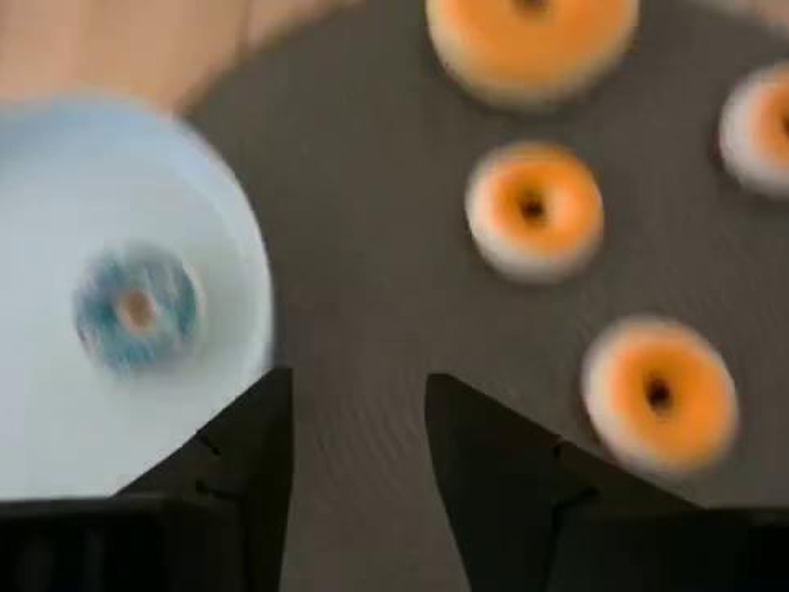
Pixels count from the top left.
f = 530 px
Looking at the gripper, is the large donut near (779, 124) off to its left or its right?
right
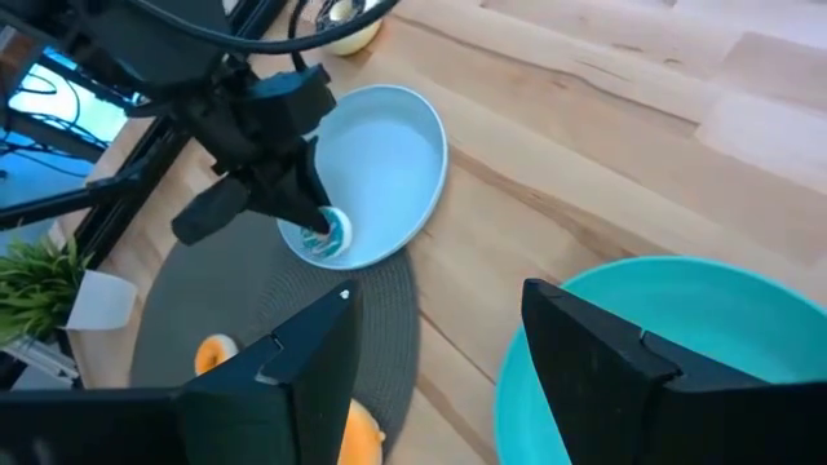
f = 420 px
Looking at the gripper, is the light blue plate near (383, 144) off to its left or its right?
left
